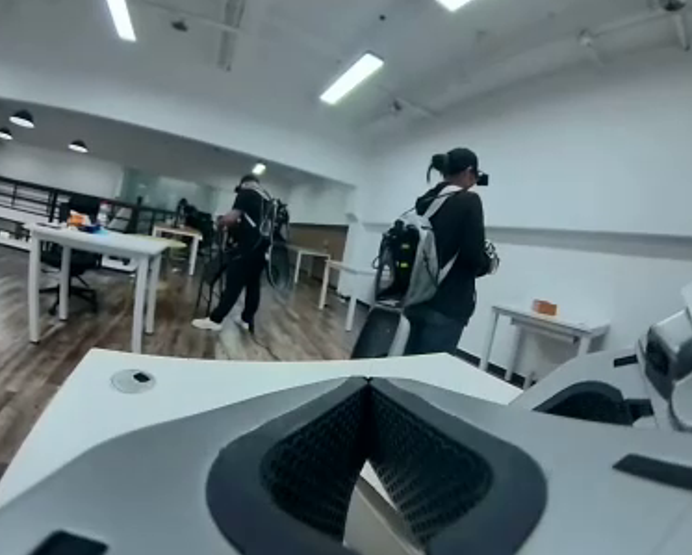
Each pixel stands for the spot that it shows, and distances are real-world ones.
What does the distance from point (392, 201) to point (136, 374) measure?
4.115 meters

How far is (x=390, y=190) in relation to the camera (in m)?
4.194

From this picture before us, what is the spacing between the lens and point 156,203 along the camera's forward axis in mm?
4629

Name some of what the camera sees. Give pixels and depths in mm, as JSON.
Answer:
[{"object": "standing person", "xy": [446, 257], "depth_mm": 1168}]

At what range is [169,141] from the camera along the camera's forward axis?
4.293 metres

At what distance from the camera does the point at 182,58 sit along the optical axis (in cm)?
307.6

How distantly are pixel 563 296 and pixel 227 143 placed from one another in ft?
14.913

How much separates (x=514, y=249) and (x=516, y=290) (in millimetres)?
399

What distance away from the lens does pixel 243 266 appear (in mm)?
2450

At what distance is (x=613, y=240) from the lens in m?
1.654

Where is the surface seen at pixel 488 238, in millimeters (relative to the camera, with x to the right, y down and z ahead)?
(1503, -388, 2723)

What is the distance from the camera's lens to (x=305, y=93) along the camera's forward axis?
389.6 cm

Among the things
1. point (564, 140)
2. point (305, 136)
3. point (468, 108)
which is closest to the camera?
point (564, 140)

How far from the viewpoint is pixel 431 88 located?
9.475ft

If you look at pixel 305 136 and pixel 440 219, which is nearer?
pixel 440 219

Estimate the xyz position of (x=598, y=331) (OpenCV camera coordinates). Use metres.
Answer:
(1.694, 0.420, 1.504)

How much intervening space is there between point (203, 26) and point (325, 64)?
5.664 ft

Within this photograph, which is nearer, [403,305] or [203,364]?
[203,364]
